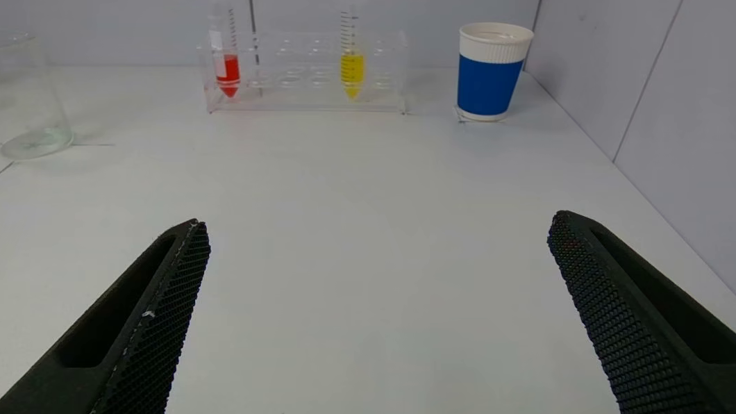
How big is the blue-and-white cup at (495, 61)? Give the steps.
True span ≈ 10.9 cm
Endpoints: (493, 120), (497, 23)
Span in the image = √((497 - 493)² + (120 - 23)²) = 97 px
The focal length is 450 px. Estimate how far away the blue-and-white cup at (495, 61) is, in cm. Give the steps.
Depth = focal length · true span / span in the image = 450 · 10.9 / 97 = 50.6 cm
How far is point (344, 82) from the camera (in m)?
0.526
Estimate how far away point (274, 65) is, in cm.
65.6
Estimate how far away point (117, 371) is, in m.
0.075
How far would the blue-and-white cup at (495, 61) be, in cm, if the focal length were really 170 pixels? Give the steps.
Depth = focal length · true span / span in the image = 170 · 10.9 / 97 = 19.1 cm
